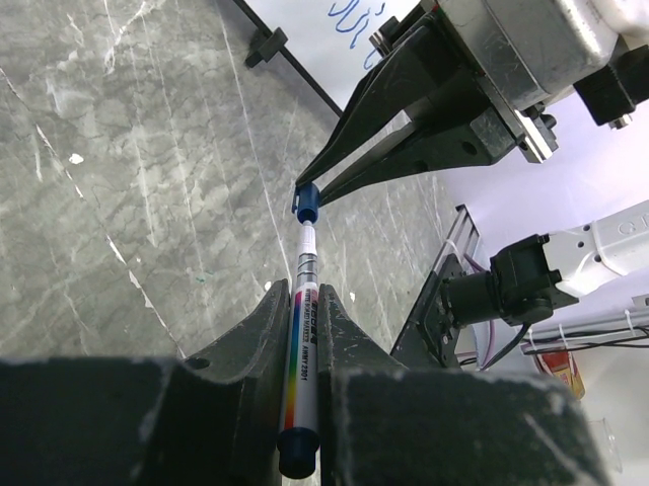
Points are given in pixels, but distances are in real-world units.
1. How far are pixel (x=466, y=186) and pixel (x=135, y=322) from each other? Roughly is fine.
Around 67 centimetres
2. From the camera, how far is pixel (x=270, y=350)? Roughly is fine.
Around 9 centimetres
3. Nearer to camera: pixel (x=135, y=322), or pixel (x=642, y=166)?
Pixel (x=135, y=322)
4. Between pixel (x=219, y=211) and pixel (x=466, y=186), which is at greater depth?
Pixel (x=466, y=186)
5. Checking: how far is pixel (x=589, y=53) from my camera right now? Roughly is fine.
Around 9 centimetres
